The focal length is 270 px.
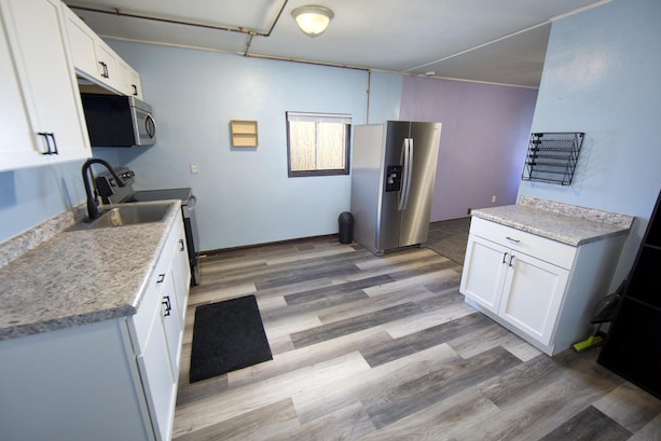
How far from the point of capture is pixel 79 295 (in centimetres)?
102

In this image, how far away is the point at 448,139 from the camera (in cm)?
469

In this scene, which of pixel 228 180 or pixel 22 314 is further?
pixel 228 180

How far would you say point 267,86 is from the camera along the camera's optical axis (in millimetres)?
3360

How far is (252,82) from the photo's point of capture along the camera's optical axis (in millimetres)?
3284

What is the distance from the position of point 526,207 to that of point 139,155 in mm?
3997

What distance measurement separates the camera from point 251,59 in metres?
3.22

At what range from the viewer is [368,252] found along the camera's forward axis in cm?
379

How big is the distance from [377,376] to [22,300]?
185 centimetres

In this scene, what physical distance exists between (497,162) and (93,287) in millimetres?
5933

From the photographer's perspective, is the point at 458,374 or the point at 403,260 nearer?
the point at 458,374

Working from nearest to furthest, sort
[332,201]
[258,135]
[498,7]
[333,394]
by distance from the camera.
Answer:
[333,394]
[498,7]
[258,135]
[332,201]

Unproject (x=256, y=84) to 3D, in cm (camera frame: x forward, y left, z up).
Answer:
(330, 90, 165)

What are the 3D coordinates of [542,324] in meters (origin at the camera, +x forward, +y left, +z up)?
(1.99, -1.54, -0.75)

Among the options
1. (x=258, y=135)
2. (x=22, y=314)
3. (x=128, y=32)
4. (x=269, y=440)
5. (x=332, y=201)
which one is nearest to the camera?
(x=22, y=314)

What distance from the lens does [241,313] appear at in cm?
247

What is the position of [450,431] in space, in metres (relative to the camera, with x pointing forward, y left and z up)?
(1.50, -0.66, -1.16)

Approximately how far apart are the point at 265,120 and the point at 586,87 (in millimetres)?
3095

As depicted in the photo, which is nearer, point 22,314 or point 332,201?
point 22,314

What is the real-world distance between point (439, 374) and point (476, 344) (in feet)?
1.59

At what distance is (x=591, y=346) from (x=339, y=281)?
6.98ft

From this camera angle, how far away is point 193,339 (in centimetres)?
216

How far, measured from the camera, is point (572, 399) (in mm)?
1682
